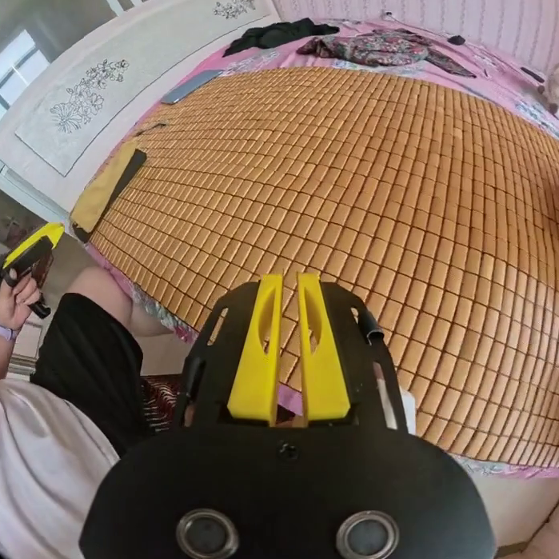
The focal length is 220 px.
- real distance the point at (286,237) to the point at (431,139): 35.5 centimeters
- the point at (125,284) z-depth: 42.8 centimeters
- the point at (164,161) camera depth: 51.5 centimeters
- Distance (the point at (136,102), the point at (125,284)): 88.2 centimeters
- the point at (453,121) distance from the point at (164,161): 72.0 centimeters
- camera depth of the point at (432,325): 23.3 centimeters
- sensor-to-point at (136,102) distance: 68.6 centimeters
